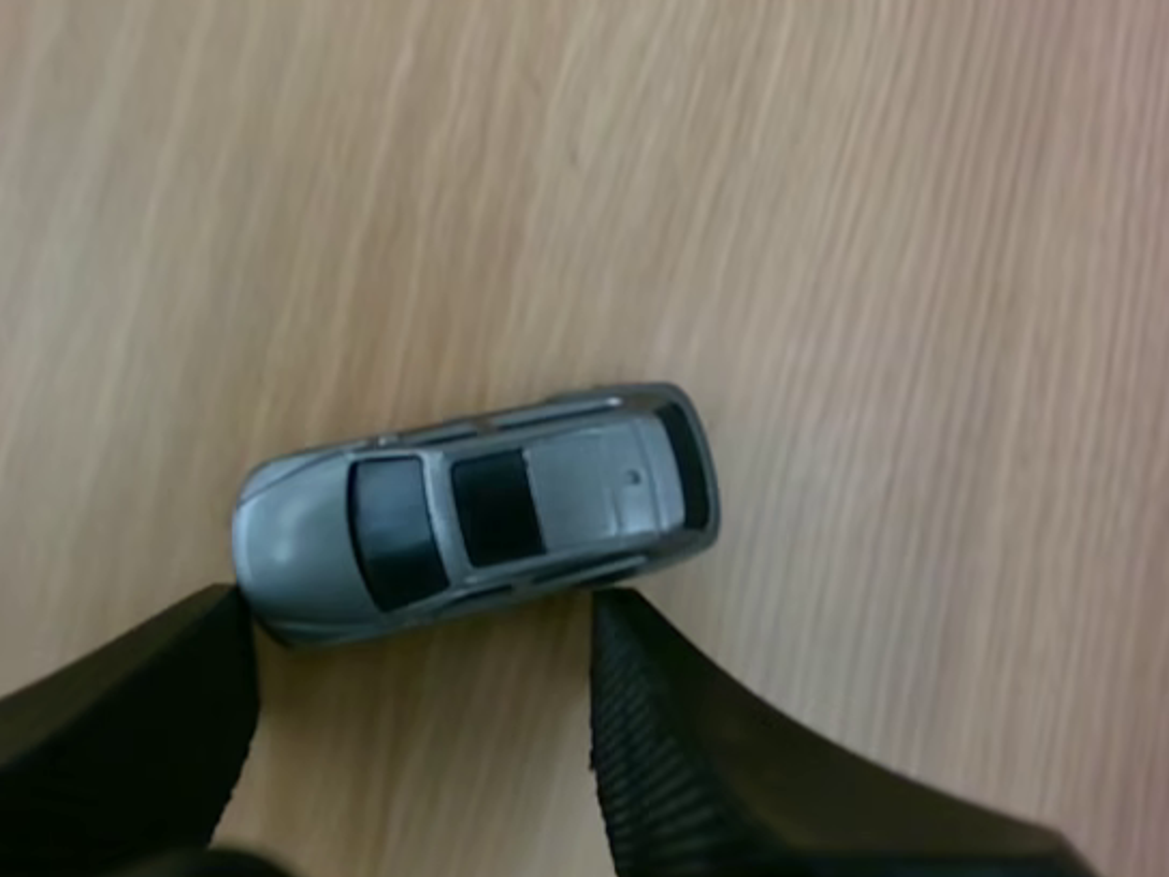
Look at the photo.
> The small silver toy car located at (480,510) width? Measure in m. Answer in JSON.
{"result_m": 0.025}
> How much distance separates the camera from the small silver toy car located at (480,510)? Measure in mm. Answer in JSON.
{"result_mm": 107}
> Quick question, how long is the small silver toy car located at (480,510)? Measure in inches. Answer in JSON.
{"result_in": 2.6}
